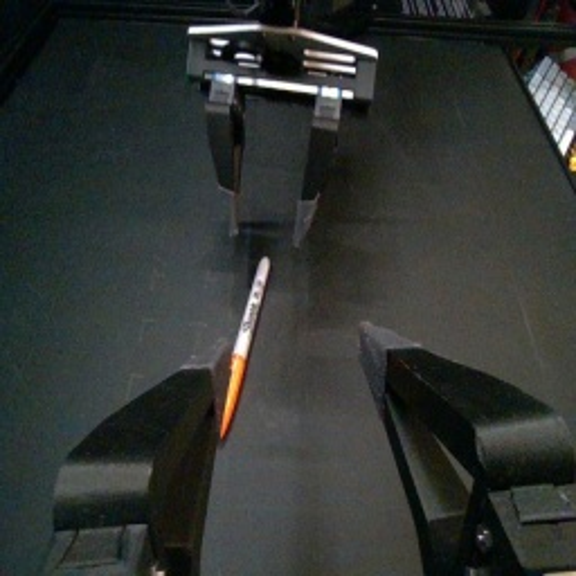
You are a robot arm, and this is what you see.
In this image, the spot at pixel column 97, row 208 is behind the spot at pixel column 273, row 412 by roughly 9.0 centimetres.
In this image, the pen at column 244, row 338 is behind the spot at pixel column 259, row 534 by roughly 5.6 centimetres.
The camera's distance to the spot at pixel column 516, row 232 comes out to 37.3 centimetres.
